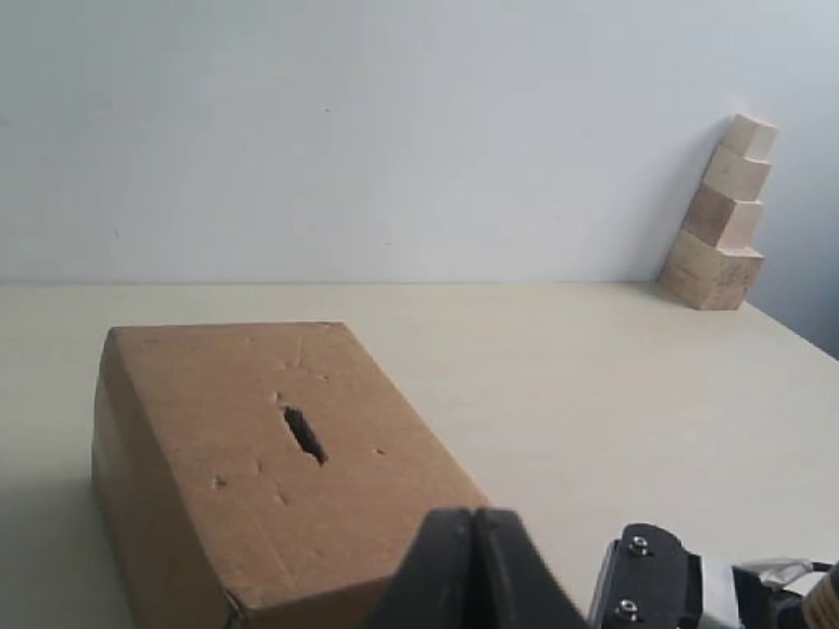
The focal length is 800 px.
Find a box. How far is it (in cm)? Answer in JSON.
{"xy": [267, 472], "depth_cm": 34.6}
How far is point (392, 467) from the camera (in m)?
0.376
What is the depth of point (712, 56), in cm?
88.4
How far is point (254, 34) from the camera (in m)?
0.604
